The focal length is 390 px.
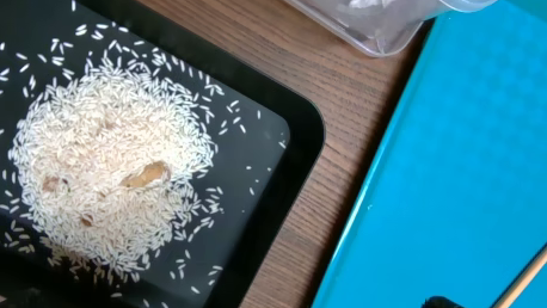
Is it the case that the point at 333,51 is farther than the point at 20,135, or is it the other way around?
the point at 333,51

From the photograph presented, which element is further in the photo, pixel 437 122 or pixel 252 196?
pixel 437 122

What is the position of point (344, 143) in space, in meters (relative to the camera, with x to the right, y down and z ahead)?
(0.051, -0.007, 0.292)

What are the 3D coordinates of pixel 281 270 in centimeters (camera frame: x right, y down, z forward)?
(0.5, 8.6, 28.3)

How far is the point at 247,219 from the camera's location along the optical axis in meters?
0.273

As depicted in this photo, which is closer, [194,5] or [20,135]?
[20,135]

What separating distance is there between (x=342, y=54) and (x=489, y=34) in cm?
11.6

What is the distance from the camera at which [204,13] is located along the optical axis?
0.870 ft

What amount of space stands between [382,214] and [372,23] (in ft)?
0.451

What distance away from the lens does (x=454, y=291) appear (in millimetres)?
314

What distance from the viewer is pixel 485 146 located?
1.033ft

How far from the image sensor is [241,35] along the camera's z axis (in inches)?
10.70

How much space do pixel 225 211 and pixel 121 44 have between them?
13.2 centimetres

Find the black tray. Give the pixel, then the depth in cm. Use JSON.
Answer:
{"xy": [246, 125], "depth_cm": 27.1}

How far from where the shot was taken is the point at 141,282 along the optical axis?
25.6 cm

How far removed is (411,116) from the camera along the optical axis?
299 millimetres

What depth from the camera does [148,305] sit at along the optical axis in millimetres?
257

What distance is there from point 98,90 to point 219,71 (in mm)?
80
